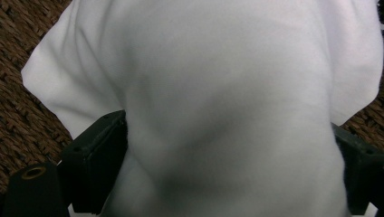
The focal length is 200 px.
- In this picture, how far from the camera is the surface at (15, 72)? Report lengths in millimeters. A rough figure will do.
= 118
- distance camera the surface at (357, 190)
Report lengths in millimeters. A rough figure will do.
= 64
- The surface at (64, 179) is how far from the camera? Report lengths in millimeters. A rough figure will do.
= 63
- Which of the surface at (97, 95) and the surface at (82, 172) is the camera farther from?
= surface at (97, 95)
